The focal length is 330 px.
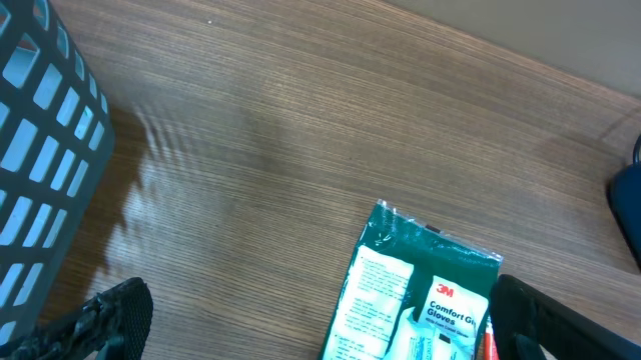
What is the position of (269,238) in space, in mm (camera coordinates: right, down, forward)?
(-46, 52, 293)

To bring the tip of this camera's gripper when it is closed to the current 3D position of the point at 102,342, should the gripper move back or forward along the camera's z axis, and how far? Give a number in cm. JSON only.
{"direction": "back", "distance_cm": 2.2}

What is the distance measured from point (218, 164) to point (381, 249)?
0.170 meters

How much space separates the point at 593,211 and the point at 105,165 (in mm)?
504

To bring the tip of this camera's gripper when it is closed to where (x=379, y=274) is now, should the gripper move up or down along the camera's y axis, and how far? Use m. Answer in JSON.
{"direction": "down", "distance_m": 0.049}

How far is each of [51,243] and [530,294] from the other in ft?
0.894

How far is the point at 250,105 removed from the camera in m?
0.327

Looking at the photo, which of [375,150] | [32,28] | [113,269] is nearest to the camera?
[32,28]

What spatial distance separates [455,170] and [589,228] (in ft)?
0.543

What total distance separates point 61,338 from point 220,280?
0.735 feet

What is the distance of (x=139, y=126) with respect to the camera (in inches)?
11.90

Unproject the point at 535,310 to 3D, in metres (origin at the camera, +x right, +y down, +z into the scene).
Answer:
(0.050, 0.030, 0.076)

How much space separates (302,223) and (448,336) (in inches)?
6.33

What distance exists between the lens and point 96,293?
0.258 m

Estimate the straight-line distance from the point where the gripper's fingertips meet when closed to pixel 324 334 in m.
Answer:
0.208

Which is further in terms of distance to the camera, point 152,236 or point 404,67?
point 404,67

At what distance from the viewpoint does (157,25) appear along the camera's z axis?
33.5 centimetres

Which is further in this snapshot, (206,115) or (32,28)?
(206,115)

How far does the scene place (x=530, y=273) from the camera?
1.073 feet

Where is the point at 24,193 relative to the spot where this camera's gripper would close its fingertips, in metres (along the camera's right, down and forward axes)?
(-0.161, -0.027, 0.080)

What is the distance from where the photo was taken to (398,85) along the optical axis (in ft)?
1.195

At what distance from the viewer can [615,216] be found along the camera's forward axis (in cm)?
36.5

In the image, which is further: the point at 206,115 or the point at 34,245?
the point at 206,115

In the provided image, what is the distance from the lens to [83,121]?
0.217 meters

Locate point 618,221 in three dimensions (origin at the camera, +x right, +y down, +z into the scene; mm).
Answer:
(335, 46, 363)

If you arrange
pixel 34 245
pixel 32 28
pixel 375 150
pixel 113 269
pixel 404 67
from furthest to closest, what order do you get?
pixel 404 67, pixel 375 150, pixel 113 269, pixel 34 245, pixel 32 28

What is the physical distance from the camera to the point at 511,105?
38.3cm
